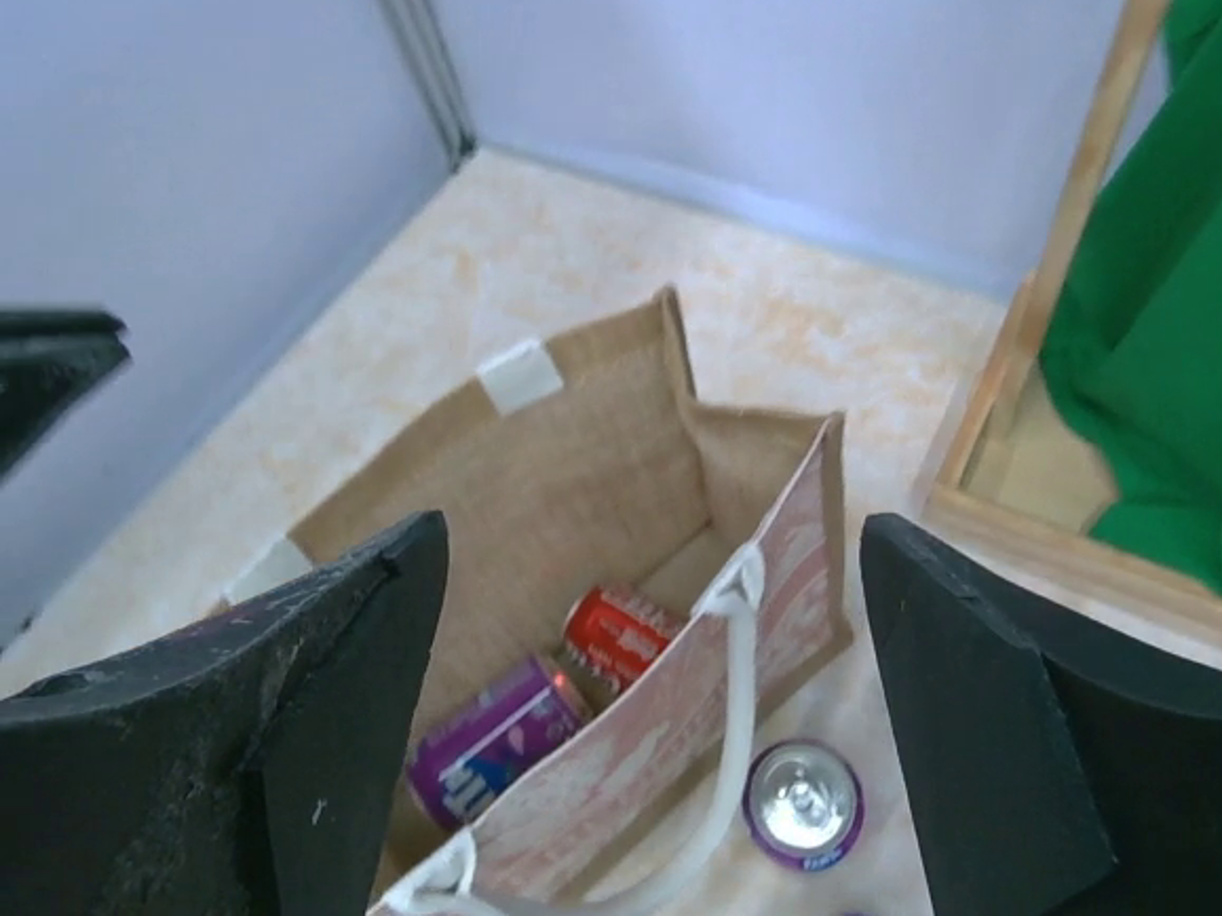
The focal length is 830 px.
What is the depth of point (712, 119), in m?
0.788
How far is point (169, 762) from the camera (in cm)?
6.6
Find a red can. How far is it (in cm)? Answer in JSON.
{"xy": [617, 642], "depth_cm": 53.6}
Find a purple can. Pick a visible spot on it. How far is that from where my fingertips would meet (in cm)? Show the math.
Where the fingertips would meet: at (654, 529), depth ≈ 14.9 cm
Purple can: at (492, 754), depth ≈ 50.5 cm
Ahead = object depth − fingertip depth = 50.5 − 14.9 = 35.6 cm
Right of the fingertips ≈ -10.8 cm
Down from the fingertips ≈ 18.7 cm
Straight-line distance = √(ahead² + right² + down²) = √(35.6² + (-10.8)² + 18.7²) = 41.6 cm
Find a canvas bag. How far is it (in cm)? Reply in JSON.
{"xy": [579, 456], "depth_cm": 49.6}
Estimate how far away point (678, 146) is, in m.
0.840
